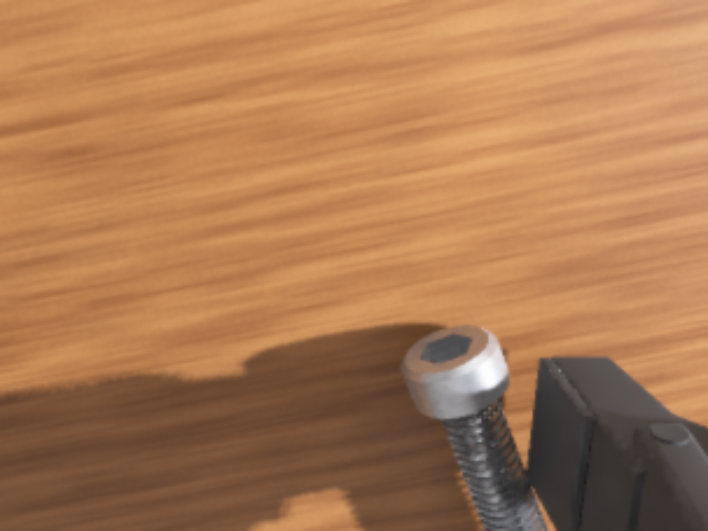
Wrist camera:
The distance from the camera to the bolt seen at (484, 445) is 6 inches.
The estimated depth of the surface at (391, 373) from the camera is 6 inches.
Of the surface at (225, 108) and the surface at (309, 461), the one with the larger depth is the surface at (309, 461).
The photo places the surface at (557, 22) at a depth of 5 inches.
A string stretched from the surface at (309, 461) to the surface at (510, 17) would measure 3 inches.
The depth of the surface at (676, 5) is 6 inches.
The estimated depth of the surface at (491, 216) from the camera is 6 inches.
